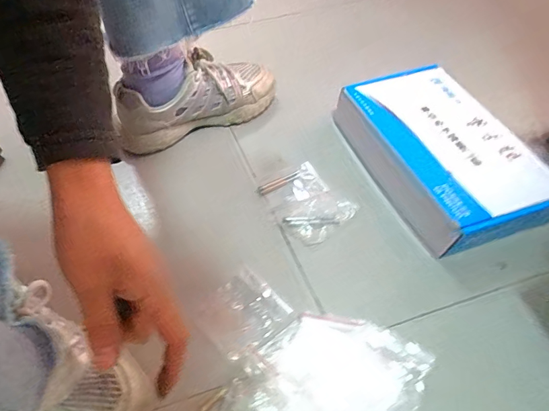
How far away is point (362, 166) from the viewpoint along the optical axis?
0.558 metres

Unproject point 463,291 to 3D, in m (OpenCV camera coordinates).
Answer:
(0.193, 0.090, 0.451)

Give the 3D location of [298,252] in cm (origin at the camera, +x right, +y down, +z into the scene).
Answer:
(2.6, 5.3, 47.0)

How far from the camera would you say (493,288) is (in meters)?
0.452

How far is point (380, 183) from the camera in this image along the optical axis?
53.0cm

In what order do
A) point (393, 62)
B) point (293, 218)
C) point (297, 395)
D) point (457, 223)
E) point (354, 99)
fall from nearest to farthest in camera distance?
point (297, 395)
point (457, 223)
point (293, 218)
point (354, 99)
point (393, 62)

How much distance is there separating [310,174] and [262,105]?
13.6cm

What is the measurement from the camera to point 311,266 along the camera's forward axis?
18.05 inches

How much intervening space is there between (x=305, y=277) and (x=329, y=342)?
0.081 meters

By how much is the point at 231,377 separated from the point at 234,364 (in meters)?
0.011

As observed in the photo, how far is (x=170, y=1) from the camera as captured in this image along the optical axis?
16.64 inches

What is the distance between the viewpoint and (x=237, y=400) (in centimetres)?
35.7

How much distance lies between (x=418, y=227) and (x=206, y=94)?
305 millimetres

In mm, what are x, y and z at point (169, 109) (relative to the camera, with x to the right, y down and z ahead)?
(-135, -124, 513)

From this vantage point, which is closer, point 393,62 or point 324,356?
point 324,356

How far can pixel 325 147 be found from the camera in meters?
0.619

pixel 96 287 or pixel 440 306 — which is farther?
pixel 440 306

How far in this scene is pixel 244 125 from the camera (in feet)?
1.956

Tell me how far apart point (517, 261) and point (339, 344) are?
232 mm

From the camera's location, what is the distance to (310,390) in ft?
1.209

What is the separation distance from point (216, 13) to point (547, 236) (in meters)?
0.458

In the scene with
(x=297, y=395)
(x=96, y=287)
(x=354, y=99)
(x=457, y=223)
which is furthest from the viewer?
(x=354, y=99)

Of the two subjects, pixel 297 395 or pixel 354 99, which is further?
pixel 354 99
